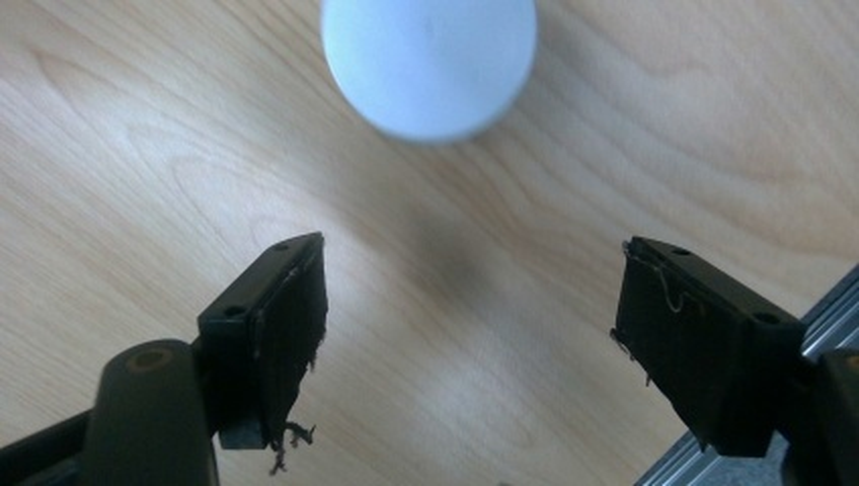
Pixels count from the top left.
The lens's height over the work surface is 13.9 cm.
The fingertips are 3.1 cm off the work surface.
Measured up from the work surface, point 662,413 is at 0.0 cm.
